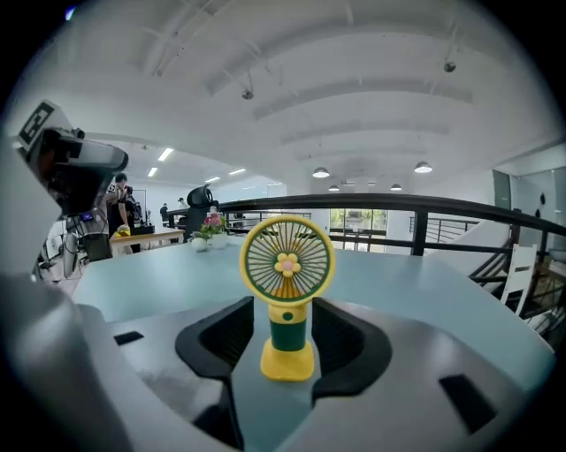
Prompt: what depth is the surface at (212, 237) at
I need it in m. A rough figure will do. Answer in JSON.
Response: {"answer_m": 0.54}

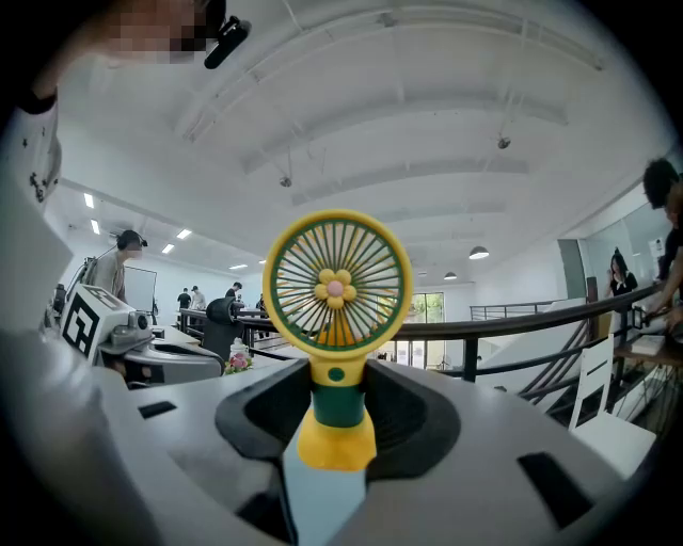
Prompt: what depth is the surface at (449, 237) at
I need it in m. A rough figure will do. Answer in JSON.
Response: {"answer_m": 4.64}

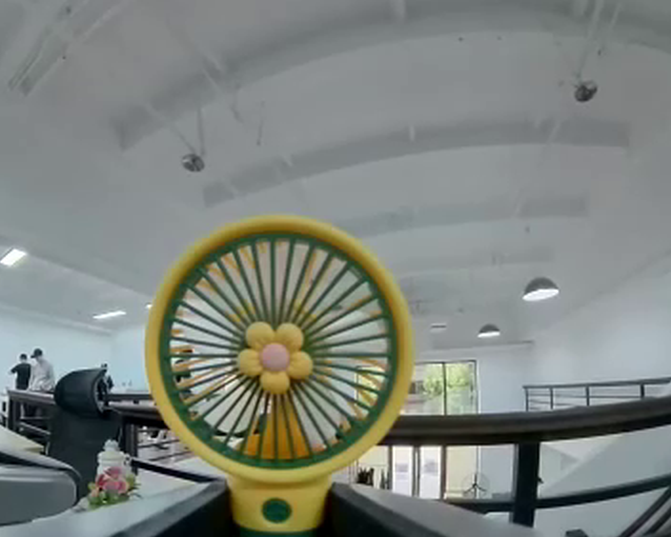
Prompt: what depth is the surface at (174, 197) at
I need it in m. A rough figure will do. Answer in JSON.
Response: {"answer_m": 3.43}

